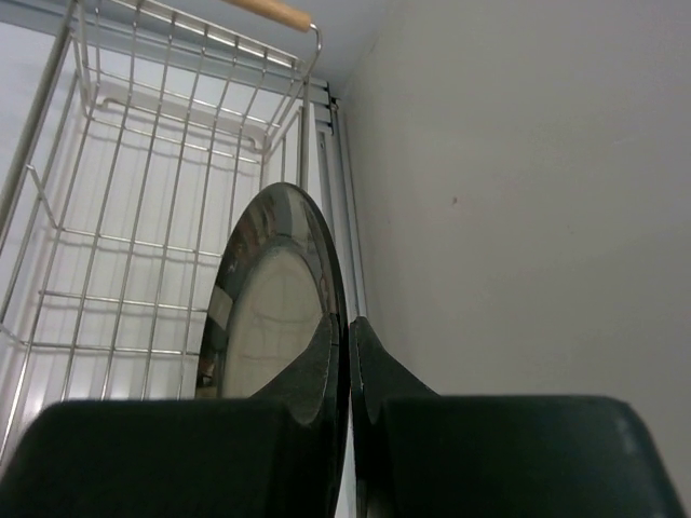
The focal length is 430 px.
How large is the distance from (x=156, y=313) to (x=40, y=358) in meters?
0.087

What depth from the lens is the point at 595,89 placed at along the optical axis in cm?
28.2

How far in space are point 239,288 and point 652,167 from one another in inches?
9.94

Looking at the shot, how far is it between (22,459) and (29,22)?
541 millimetres

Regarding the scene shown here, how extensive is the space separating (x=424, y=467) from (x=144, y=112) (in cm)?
47.8

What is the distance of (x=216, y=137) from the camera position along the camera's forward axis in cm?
45.4

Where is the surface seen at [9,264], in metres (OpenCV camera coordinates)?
(-0.276, 0.001, 0.337)

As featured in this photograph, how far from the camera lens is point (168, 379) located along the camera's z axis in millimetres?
358

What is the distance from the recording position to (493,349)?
1.149 ft

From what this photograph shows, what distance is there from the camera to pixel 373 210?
530 mm

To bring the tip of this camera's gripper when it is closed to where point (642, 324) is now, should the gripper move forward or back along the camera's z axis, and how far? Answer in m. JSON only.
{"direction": "forward", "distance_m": 0.102}

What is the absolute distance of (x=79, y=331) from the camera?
1.106 ft

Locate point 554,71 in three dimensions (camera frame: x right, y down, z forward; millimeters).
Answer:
(148, -142, 310)

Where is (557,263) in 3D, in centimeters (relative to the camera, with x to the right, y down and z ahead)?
(14.6, 0.0, 30.2)

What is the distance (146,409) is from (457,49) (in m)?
0.445

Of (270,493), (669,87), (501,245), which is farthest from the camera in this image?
(501,245)

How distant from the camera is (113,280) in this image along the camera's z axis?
0.361 m

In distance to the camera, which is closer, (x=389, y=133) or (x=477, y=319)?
(x=477, y=319)

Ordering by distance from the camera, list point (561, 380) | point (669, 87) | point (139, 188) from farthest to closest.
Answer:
point (139, 188) → point (561, 380) → point (669, 87)

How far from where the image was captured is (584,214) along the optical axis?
286 mm

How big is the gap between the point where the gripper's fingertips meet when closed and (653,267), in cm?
20.6

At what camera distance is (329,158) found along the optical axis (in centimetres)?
55.9

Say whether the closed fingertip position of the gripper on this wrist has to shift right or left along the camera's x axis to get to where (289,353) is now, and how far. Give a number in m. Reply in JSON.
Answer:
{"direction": "left", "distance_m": 0.025}

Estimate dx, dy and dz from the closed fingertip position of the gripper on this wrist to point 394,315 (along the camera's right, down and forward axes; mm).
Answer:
(49, 36, 329)

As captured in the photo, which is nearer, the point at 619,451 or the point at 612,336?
the point at 619,451

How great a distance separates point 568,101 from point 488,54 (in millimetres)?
104

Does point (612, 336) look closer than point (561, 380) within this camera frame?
Yes
